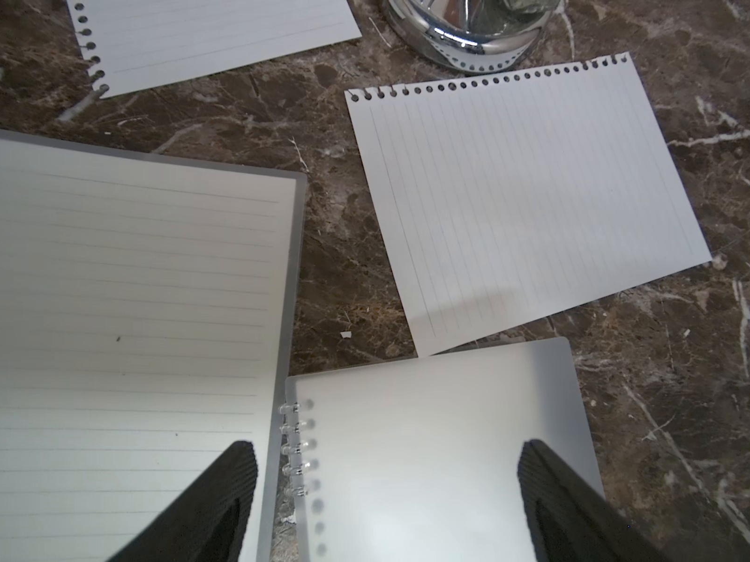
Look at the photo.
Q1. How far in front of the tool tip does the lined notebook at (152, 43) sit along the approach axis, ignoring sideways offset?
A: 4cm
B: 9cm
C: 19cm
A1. C

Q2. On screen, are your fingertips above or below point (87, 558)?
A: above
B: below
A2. A

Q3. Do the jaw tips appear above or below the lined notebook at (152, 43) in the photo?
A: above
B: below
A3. B

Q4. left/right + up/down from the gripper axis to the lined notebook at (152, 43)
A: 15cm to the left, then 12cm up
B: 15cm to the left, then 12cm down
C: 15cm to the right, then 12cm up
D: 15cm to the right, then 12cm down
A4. A

